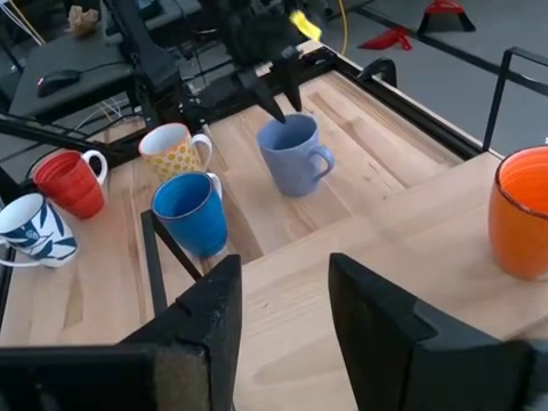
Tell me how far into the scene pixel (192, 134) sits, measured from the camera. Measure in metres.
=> 0.768 m
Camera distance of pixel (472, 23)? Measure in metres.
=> 2.477 m
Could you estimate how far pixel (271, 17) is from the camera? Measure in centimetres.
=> 41.2 cm
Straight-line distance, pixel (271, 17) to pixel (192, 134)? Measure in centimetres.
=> 39.8 cm
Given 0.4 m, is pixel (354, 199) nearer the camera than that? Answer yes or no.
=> No
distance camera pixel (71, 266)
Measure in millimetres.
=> 584 mm
